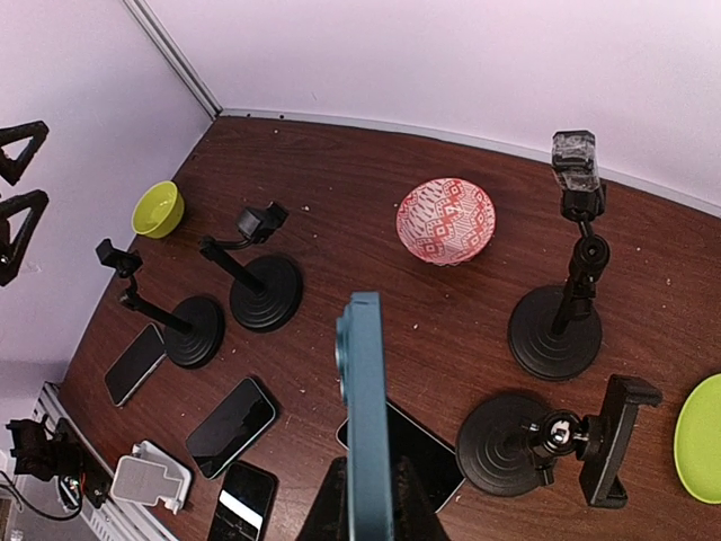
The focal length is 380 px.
1. Estimate the true distance between the spot at 103,161 and the spot at 242,436. (in millimetres) Number only.
591
2. How far into the scene is the spot at 103,161, counting from the camera in millimetres? Number only.
618
3. Determine the distance from the spot at 101,224 to the spot at 336,72. (in millimetres) Number only.
554
4. Tell me the distance from the viewpoint to the spot at 63,399. (in millimetres) Number only.
557
5. Estimate the real-world distance between the spot at 63,399 and the spot at 374,81. (in millimetres) Number only.
822
6. The spot at 242,436 is how far from the camera in millimetres? Number only.
436
7. what is distance of the spot at 101,224 to the camera
(in millimetres) Number only.
657
